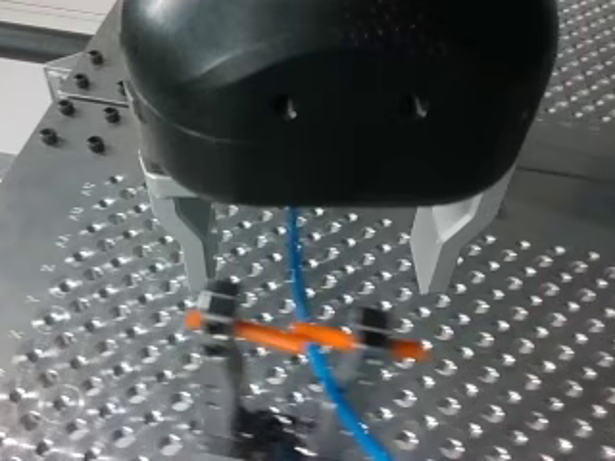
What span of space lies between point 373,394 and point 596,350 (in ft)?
0.396

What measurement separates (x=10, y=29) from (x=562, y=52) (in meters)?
0.458

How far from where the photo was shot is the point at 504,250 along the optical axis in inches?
13.46

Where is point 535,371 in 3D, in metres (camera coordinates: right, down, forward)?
(0.110, 0.069, 0.289)

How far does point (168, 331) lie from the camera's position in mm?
277

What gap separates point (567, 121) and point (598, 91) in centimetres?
5.7

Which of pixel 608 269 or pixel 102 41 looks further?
pixel 102 41

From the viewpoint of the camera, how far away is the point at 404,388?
0.897 feet

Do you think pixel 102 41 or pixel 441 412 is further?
pixel 102 41

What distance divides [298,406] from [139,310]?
91mm

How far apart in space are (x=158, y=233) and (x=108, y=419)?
0.355 ft

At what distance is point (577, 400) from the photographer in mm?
281

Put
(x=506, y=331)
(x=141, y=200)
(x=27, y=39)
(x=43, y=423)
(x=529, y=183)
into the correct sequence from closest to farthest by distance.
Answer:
(x=43, y=423)
(x=506, y=331)
(x=141, y=200)
(x=529, y=183)
(x=27, y=39)

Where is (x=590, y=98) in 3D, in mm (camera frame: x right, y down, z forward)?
(214, -99, 459)

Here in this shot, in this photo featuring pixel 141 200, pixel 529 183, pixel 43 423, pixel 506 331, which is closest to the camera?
pixel 43 423

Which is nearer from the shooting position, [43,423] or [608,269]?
[43,423]

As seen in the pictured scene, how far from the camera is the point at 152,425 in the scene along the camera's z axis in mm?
245

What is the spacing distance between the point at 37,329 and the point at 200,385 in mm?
83

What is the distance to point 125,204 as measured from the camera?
0.329 meters

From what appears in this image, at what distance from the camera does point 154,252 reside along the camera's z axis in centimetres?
30.9

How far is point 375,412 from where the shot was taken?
0.264 metres

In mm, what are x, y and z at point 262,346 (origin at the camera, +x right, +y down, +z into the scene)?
(-22, 56, 278)

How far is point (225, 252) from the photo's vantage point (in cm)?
31.5
